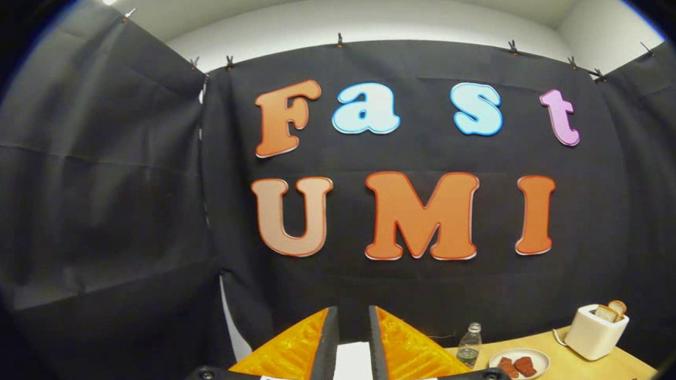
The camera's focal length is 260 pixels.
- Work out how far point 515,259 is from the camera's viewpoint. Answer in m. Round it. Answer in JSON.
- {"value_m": 0.58}
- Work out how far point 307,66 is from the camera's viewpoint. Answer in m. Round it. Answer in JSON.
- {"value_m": 0.93}
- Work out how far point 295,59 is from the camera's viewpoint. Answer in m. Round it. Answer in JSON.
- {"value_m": 0.96}
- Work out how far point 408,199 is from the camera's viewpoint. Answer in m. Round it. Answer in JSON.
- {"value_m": 0.71}
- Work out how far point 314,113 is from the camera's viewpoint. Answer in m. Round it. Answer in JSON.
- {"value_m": 0.89}
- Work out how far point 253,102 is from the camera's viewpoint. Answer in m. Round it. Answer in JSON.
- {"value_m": 0.96}
